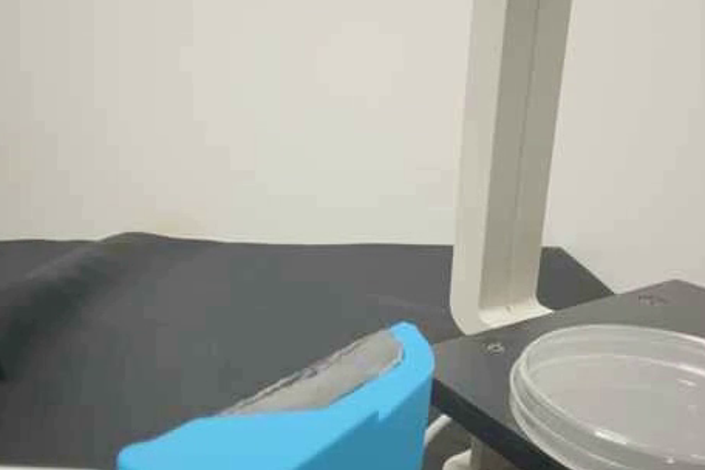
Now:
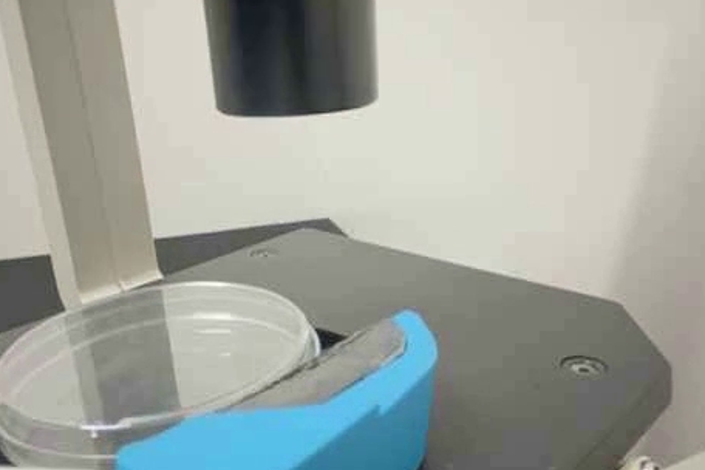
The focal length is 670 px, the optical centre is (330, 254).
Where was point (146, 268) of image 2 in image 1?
[528, 297]
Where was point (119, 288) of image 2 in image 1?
[509, 312]
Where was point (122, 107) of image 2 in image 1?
[547, 157]
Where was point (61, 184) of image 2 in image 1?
[489, 217]
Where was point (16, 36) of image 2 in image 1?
[484, 91]
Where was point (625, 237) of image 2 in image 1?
out of view
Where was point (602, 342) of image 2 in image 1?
out of view
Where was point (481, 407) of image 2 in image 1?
out of view
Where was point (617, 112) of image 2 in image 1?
out of view
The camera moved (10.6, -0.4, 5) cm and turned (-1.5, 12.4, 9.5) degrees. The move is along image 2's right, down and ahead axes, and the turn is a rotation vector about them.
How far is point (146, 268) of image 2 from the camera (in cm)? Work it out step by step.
Match in image 1: (528, 297)
Lens distortion: small
With the camera's turn undone = (528, 297) rotated by (1.5, -12.4, -9.5) degrees = (381, 258)
Disparity in x = 381 - 146 = 235 px
Pixels from centre = 381 - 330 = 51 px
Depth = (focal length · move right - pixels from centre · move ahead) / disparity = (670 · 10.6 - 51 · 5) / 235 = (7102 - 255) / 235 = 6847 / 235 = 29.1 cm
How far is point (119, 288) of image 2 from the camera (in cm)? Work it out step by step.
Match in image 1: (509, 312)
Lens distortion: small
With the camera's turn undone = (509, 312) rotated by (1.5, -12.4, -9.5) degrees = (366, 275)
Disparity in x = 366 - 119 = 247 px
Pixels from centre = 366 - 330 = 36 px
Depth = (focal length · move right - pixels from centre · move ahead) / disparity = (670 · 10.6 - 36 · 5) / 247 = (7102 - 180) / 247 = 6922 / 247 = 28.0 cm
